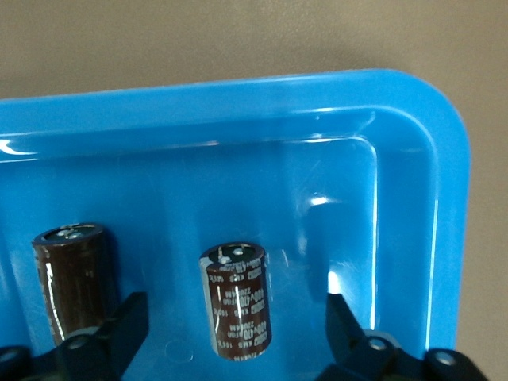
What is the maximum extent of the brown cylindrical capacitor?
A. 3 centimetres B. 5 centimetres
B
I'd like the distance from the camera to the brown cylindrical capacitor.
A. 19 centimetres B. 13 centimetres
B
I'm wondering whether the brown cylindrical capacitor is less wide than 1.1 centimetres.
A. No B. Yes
A
